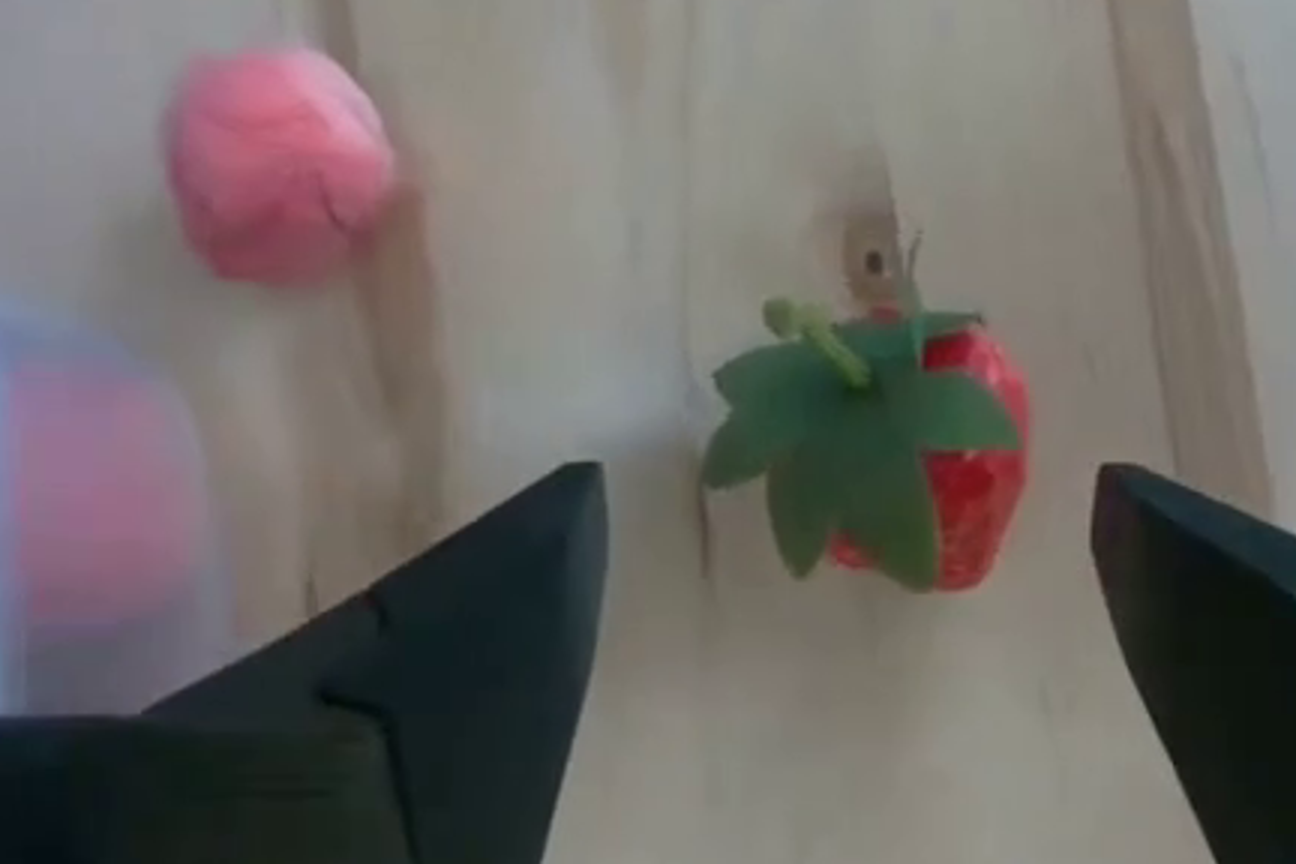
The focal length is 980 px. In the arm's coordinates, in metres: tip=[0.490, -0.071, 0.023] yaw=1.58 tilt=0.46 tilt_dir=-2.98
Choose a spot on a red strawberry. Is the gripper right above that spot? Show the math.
Red strawberry: pixel (886, 451)
Where the gripper would land: (878, 507)
Error right in the picture ≈ 0.001 m
Error up in the picture ≈ 0.007 m
Picture right, in the arm's axes = (cos(yaw), sin(yaw)) = (cos(1.58), sin(1.58)) = (-0.009, 1.000)
Picture up, in the arm's axes = (-sin(yaw), cos(yaw)) = (-1.000, -0.009)
Move = error right × picture right + error up × picture up = 0.001 × (-0.009, 1.000) + 0.007 × (-1.000, -0.009) = (-0.007, 0.001) m
New position = tip + move = (0.490, -0.071) + (-0.007, 0.001) = (0.483, -0.070) m
Distance to move = √((-0.007)² + 0.001²) = 0.007 m
Lined up (within 0.02 m)? 0.007 < 0.02, so yes
